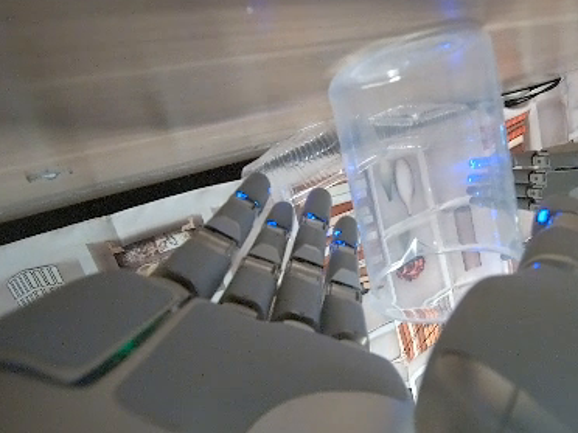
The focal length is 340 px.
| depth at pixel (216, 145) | 310 mm |
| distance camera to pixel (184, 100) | 133 mm |
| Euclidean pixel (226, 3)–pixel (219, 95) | 72 mm |
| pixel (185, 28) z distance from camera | 76 mm |
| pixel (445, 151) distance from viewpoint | 119 mm |
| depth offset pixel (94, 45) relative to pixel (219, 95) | -64 mm |
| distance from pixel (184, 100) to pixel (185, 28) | 58 mm |
